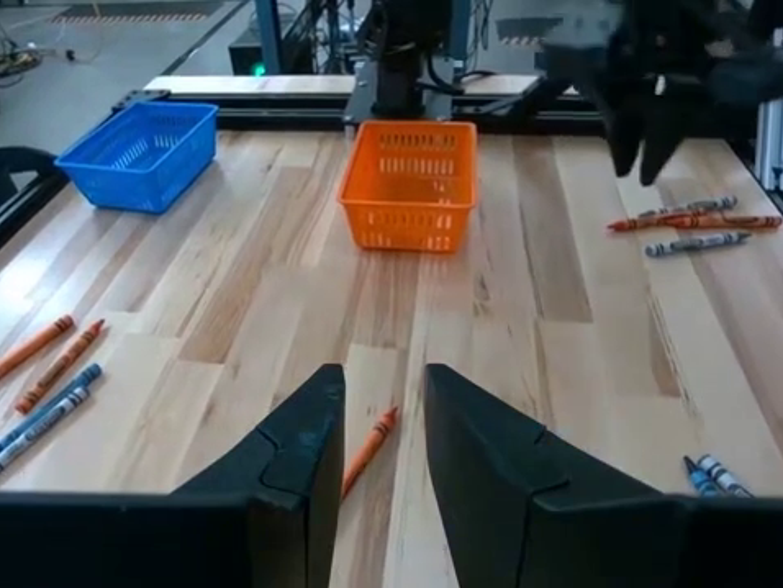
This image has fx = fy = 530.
> From the viewpoint of someone looking back toward the camera, is the orange crayon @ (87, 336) on their right or left?
A) right B) left
A
> For someone standing behind the camera and looking the same way, is the blue basket @ (128, 146) to their right or left?
A) left B) right
A
